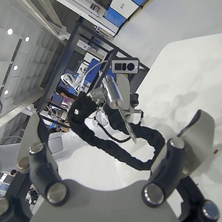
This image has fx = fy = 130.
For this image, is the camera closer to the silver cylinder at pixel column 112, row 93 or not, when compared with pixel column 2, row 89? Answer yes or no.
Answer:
yes
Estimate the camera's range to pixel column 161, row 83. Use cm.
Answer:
Its depth is about 52.5 centimetres.
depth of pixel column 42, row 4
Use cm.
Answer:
I'd say 454.2 centimetres.
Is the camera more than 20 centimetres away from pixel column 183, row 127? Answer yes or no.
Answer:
yes
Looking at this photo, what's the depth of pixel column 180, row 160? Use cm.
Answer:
Depth: 6.9 centimetres.
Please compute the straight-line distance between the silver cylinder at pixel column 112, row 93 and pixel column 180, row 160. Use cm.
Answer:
It comes to 10.8 centimetres.
